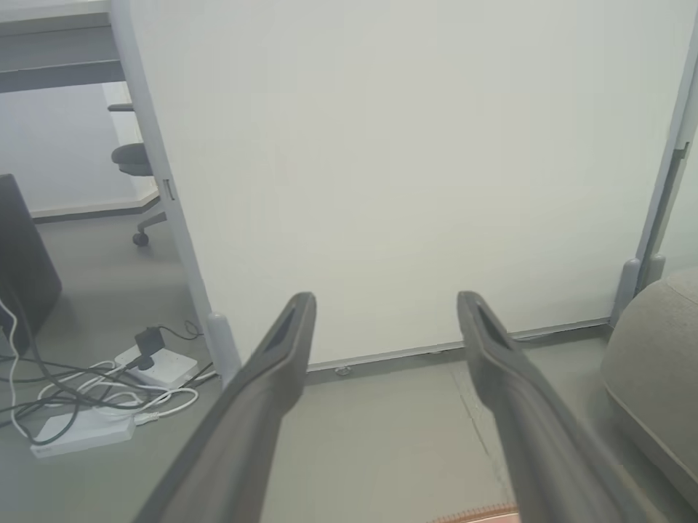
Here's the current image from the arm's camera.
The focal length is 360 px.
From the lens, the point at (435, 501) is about 570 millimeters away.
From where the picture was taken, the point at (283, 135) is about 613 millimeters away.
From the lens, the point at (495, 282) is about 773 millimeters away.
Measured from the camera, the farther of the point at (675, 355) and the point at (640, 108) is the point at (640, 108).
